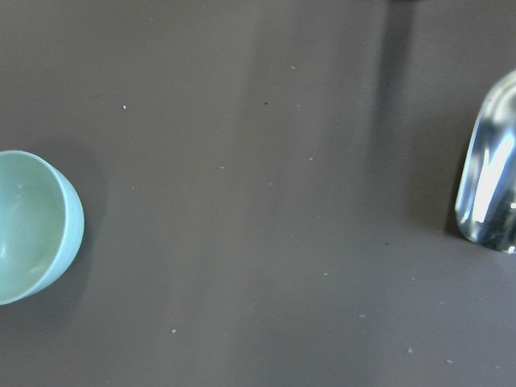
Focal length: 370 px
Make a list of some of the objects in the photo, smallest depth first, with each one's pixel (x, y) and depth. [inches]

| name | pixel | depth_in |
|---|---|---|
| shiny metal cup | [485, 201] | 11.2 |
| light green cup | [42, 214] | 14.6 |

